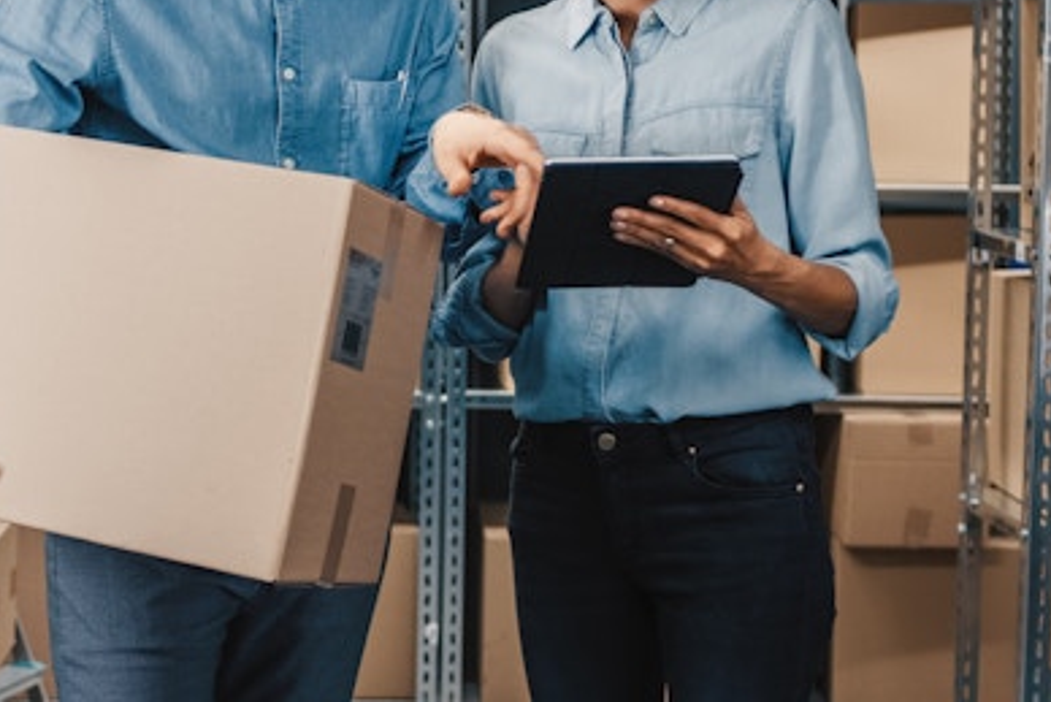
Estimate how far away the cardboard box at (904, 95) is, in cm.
354.3
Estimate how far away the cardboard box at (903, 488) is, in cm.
347.9
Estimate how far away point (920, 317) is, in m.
3.576
